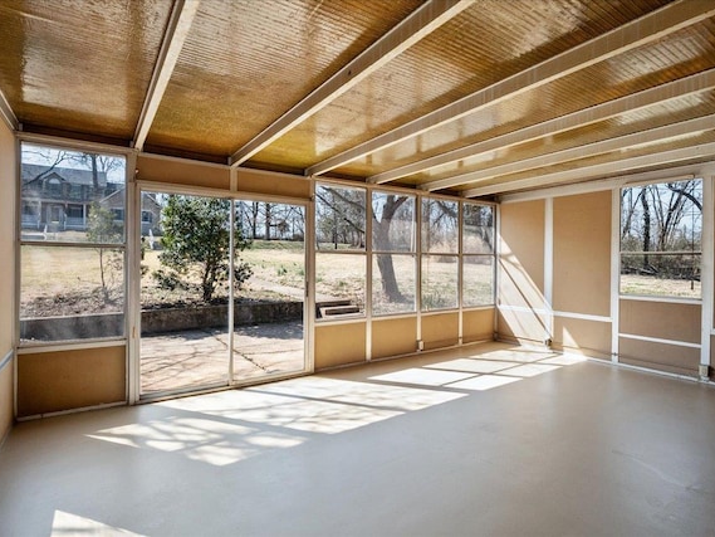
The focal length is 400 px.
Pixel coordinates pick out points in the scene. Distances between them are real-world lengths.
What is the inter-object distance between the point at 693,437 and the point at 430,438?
2310 mm

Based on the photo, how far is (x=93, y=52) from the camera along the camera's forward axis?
2.44 metres

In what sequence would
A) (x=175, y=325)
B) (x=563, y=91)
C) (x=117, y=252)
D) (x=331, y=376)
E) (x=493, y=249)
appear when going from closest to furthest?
(x=563, y=91), (x=117, y=252), (x=331, y=376), (x=175, y=325), (x=493, y=249)

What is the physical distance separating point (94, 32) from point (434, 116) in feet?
8.46

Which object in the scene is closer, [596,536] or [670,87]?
[596,536]

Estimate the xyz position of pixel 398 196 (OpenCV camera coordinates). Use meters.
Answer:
(0.67, -1.17, 6.56)

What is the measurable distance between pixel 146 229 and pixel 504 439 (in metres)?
4.57

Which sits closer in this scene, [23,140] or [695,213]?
[23,140]

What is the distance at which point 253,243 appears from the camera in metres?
5.57

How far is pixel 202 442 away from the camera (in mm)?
3332

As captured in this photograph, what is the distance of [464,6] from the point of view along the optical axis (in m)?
1.92

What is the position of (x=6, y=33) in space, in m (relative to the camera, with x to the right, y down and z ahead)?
(-2.03, -1.36, 2.23)

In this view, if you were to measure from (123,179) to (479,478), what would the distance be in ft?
14.2

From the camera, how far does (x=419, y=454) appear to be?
10.5 ft

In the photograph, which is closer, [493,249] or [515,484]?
[515,484]

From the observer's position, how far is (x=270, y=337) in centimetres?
635

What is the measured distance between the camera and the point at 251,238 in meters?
5.52

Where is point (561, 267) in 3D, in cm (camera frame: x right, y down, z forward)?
(340, -2, 685)

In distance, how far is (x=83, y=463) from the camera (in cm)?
291

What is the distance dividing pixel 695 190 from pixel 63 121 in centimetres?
741

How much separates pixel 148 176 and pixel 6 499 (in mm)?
3098

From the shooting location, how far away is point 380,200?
249 inches

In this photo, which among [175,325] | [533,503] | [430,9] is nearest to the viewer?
[430,9]
